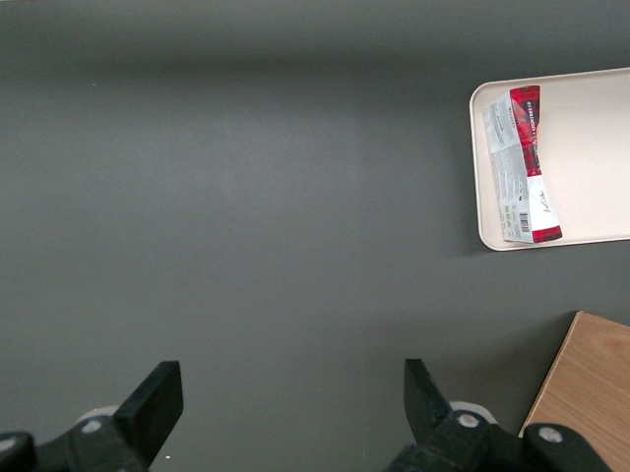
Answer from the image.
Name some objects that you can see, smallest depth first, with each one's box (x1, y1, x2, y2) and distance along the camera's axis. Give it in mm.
- red and white packet: [483, 86, 562, 243]; 522 mm
- beige tray: [470, 68, 630, 251]; 599 mm

